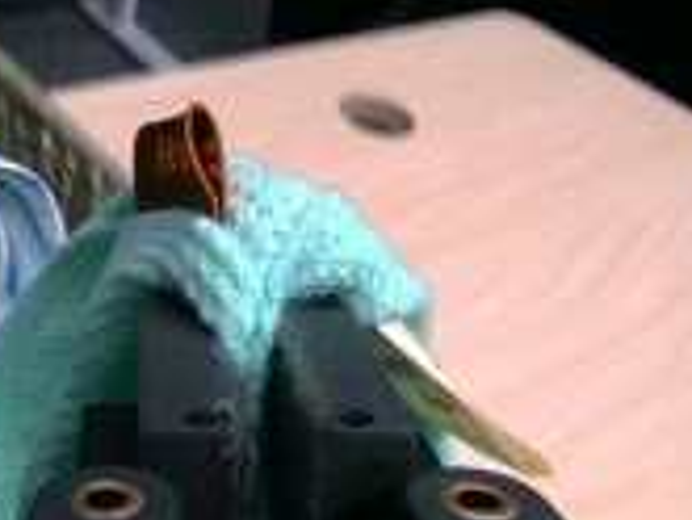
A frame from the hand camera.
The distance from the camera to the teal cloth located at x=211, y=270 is 9.6 cm.
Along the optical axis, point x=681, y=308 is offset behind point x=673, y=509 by 11.9 cm.
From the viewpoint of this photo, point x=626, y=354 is 46.6 cm away.
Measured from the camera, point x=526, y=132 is 62.2 cm away.
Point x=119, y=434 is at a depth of 8.5 cm.
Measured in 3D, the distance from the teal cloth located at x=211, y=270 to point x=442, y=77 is 57.4 cm.
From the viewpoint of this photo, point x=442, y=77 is 65.2 cm away.
